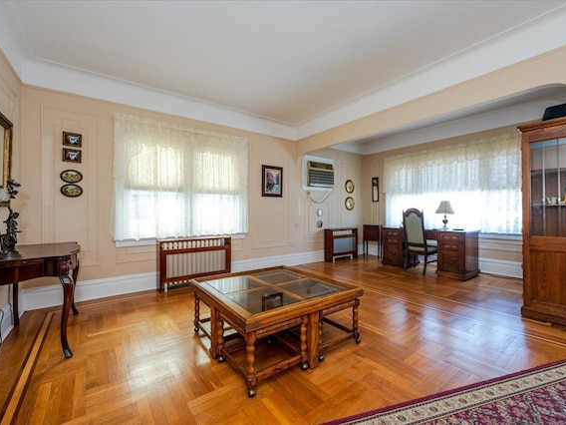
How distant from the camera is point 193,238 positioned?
3.94 meters

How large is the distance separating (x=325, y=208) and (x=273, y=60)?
3.68 metres

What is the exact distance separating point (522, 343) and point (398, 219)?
157 inches

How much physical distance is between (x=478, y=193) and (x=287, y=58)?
168 inches

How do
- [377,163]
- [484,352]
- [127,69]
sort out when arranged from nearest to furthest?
[484,352]
[127,69]
[377,163]

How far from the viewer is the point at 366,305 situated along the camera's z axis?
10.5 ft

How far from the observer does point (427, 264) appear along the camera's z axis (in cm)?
559

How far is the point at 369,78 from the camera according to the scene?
138 inches

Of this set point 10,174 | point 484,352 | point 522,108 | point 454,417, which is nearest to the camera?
point 454,417

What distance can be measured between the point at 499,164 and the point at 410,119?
7.97 ft

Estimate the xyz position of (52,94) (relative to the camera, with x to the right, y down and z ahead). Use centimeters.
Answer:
(-282, -144, 312)

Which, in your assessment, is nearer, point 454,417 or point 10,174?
point 454,417

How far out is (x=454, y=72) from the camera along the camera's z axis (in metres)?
3.10

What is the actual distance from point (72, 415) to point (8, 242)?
141 centimetres

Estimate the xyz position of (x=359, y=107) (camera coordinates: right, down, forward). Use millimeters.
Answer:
(1173, -1629, 4102)

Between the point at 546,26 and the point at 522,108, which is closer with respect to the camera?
the point at 546,26

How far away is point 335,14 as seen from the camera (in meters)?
2.36

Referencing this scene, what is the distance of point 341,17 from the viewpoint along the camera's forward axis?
94.2 inches

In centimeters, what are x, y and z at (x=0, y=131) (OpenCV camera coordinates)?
(-258, -74, 231)

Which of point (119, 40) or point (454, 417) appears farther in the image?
point (119, 40)

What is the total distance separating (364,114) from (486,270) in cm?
359

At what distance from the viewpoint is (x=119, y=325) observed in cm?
259

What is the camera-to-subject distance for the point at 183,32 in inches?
99.7
